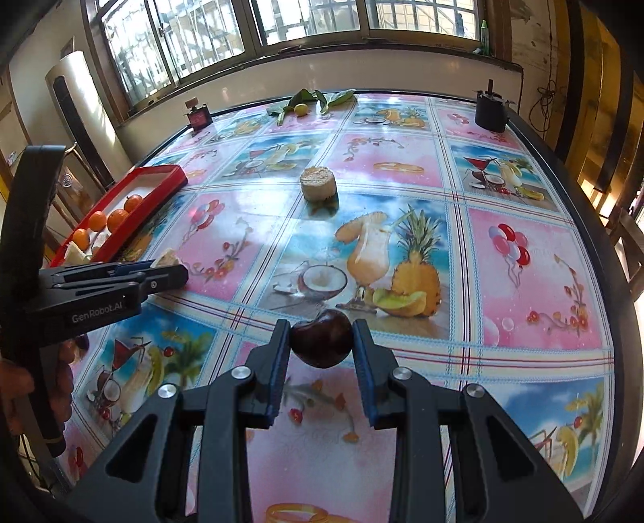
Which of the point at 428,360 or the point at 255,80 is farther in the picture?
the point at 255,80

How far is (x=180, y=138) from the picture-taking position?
48.6 centimetres

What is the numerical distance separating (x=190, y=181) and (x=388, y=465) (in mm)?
365

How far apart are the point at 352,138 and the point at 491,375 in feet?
0.954

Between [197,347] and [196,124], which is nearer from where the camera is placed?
[197,347]

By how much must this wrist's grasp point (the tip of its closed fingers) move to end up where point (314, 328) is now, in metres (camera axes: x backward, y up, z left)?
(0.025, 0.009, 0.003)

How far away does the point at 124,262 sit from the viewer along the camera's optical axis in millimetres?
218

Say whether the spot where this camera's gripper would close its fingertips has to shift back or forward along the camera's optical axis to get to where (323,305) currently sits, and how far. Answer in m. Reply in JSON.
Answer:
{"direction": "forward", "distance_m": 0.019}

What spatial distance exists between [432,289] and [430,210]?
0.076m

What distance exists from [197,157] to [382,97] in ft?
1.159

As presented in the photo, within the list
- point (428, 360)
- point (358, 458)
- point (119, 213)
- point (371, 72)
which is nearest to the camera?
point (358, 458)

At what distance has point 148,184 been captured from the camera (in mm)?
332

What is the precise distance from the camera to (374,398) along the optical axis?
0.068 m

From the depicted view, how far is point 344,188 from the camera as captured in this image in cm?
21.6

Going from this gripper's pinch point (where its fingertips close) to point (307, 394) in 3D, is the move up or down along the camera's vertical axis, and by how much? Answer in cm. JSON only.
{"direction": "down", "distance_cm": 3.1}

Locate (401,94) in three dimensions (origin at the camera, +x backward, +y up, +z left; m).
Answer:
(-0.394, 0.346, -0.168)

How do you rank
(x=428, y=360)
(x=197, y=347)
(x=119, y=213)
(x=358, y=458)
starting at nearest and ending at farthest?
1. (x=358, y=458)
2. (x=428, y=360)
3. (x=197, y=347)
4. (x=119, y=213)

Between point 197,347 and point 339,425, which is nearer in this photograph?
point 339,425

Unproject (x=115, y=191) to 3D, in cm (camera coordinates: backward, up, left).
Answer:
(-32.5, 13.5, 37.4)

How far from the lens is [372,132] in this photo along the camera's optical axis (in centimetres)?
29.0

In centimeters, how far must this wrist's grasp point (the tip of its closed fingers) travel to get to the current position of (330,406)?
4.0

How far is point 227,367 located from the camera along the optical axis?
0.132m

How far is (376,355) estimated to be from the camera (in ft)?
0.284

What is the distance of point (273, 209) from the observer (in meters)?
0.214

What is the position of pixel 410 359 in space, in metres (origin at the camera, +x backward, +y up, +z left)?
(-0.118, -0.050, -0.048)

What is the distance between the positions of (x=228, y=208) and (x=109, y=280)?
0.133 meters

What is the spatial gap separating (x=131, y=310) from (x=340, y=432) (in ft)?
0.479
